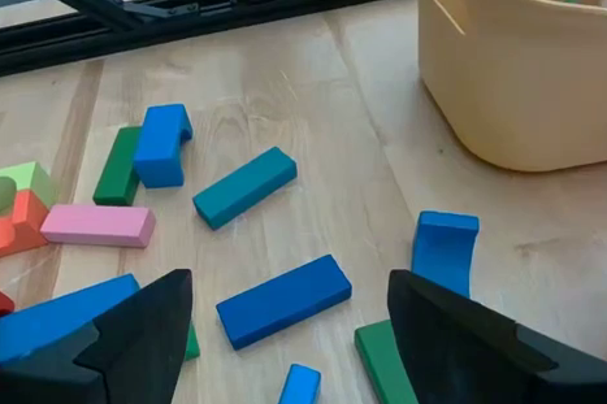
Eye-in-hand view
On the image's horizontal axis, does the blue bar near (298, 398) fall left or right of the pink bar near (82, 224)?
right

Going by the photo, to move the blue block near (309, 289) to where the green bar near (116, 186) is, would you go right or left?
left

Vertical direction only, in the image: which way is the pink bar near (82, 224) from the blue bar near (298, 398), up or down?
up

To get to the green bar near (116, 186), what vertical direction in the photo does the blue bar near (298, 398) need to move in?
up

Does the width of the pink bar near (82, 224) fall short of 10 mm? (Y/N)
N

